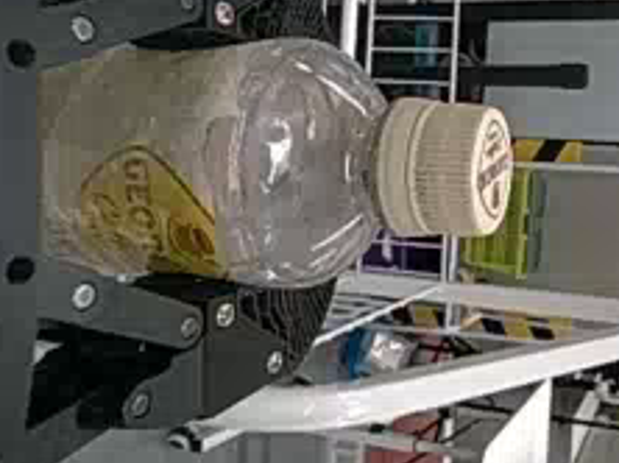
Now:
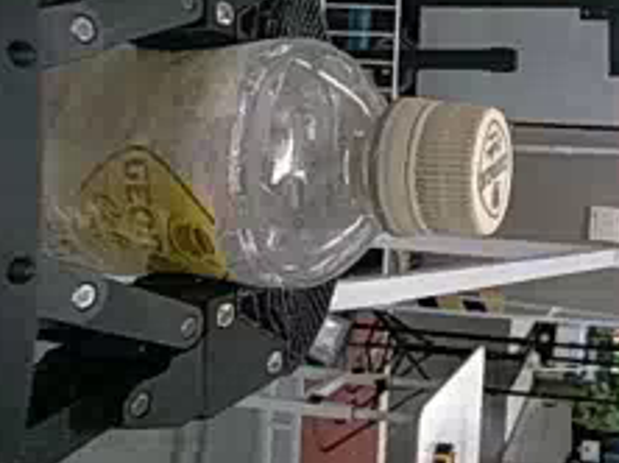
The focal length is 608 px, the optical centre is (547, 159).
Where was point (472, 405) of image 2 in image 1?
[538, 441]
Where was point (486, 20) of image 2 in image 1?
[554, 35]
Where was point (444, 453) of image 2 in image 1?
out of view
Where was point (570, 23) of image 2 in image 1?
out of view
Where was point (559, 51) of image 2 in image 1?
out of view
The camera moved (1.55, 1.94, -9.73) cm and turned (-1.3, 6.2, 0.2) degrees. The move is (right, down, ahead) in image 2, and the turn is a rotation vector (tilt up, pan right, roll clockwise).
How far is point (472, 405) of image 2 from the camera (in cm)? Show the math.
Same point in image 1: (538, 441)
Lens distortion: small
Without the rotation = (538, 441) rotated by (1.3, -6.2, -0.2) degrees = (473, 427)
Disparity in y = 427 − 405 = 22 px
Pixels from centre = 427 − 159 = 268 px
Depth = (focal length × move down − pixels from centre × move ahead) ÷ disparity = (608 × 1.94 − 268 × (-9.73)) ÷ 22 = (1179.52 − (-2607.64)) ÷ 22 = 3787.16 ÷ 22 = 172.1 cm
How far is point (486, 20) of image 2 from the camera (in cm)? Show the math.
Same point in image 1: (554, 35)
Lens distortion: small
Without the rotation = (554, 35) rotated by (1.3, -6.2, -0.2) degrees = (487, 20)
Disparity in x = 487 − 486 = 1 px, too small to triangulate
Depth by eye ≈ 236.5 cm
